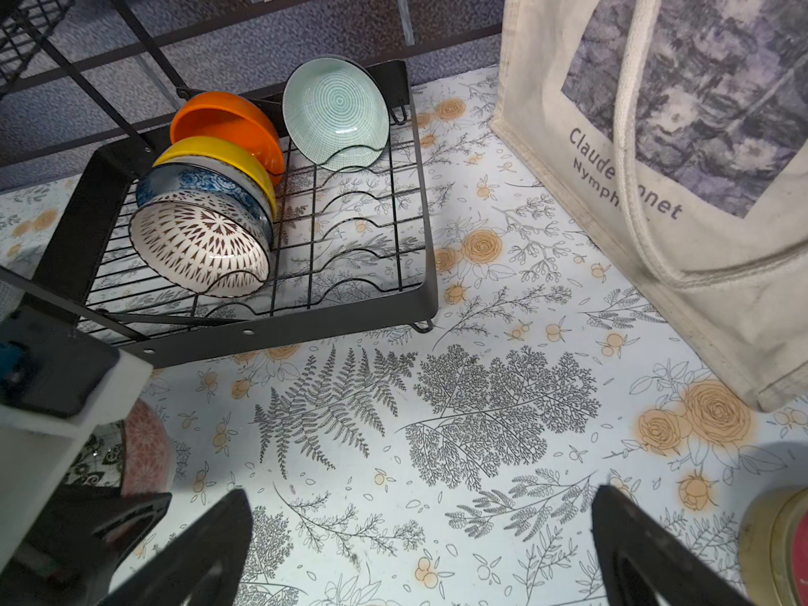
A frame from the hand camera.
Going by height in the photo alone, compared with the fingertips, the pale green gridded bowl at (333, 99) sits higher.
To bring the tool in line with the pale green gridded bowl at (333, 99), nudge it left.
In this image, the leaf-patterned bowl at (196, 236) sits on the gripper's left.
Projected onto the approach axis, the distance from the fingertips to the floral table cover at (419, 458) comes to 13.3 cm.
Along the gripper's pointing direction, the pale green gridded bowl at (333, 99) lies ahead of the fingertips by 37.5 cm.
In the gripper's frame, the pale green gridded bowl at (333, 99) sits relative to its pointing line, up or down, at 11.3 cm up.
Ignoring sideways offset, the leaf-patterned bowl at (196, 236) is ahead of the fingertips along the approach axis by 27.9 cm.
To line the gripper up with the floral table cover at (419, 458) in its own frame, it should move 0.1 cm left and 13.2 cm down.
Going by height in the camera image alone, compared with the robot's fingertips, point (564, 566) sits lower.
